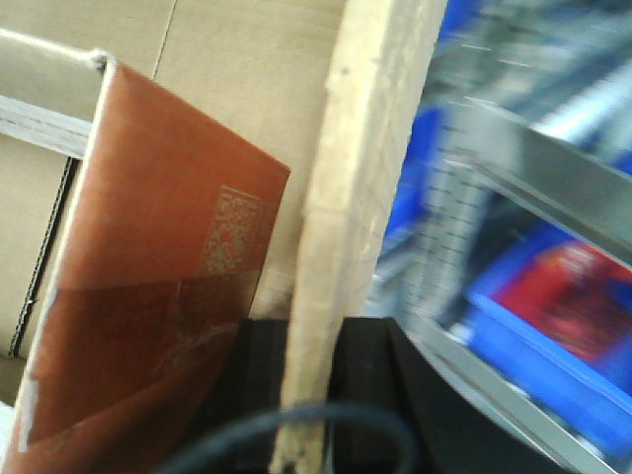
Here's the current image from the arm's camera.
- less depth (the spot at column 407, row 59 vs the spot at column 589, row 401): The spot at column 407, row 59.
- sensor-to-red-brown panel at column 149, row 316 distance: 14.8 centimetres.
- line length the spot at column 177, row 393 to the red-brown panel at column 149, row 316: 5.5 centimetres.
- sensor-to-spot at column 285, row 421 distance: 8.1 centimetres.
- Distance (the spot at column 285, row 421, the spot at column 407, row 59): 9.0 centimetres.
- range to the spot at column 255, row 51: 29.1 centimetres.
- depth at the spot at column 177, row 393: 18.8 centimetres.
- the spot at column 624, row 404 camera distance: 74.3 centimetres.
